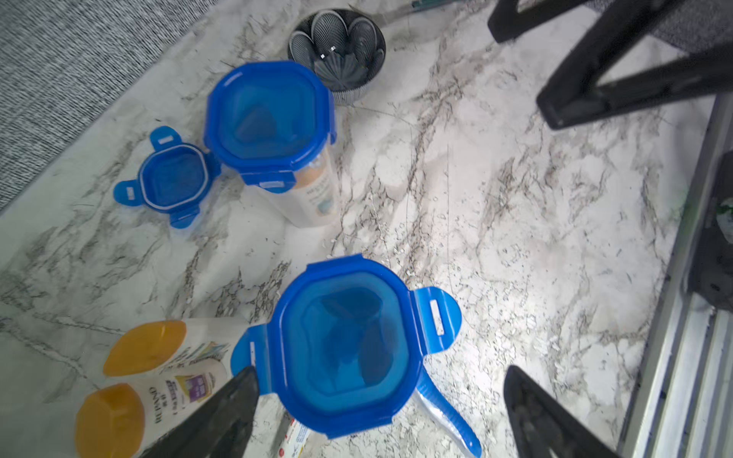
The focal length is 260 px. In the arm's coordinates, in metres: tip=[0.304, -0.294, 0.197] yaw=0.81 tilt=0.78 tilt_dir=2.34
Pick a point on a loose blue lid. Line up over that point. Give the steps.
Loose blue lid: at (172, 178)
Where the gripper would land: (372, 360)
Error right in the picture ~ -0.233 m
Error up in the picture ~ 0.171 m
Picture right, in the arm's axes = (cos(yaw), sin(yaw)) = (cos(0.81), sin(0.81)) = (0.689, 0.724)
Picture up, in the arm's axes = (-sin(yaw), cos(yaw)) = (-0.724, 0.689)
Move = error right * picture right + error up * picture up = -0.233 * (0.689, 0.724) + 0.171 * (-0.724, 0.689) = (-0.284, -0.051) m
Goal = tip + move = (0.304, -0.294) + (-0.284, -0.051) = (0.020, -0.345) m
Length of the move = sqrt((-0.284)**2 + (-0.051)**2) = 0.289 m
Lined up to begin with (within 0.02 m)? 0.289 >= 0.02, so no
